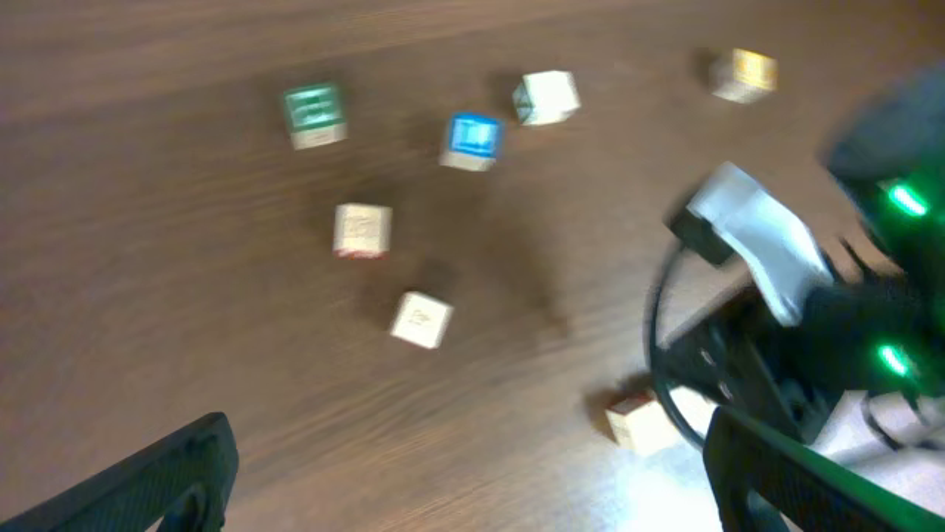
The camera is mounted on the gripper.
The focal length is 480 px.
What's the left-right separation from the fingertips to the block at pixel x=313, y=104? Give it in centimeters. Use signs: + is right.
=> -10.8
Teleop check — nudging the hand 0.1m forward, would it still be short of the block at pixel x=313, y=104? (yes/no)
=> yes
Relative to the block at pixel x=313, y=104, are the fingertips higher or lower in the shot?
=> lower
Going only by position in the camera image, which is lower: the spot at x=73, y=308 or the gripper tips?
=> the gripper tips
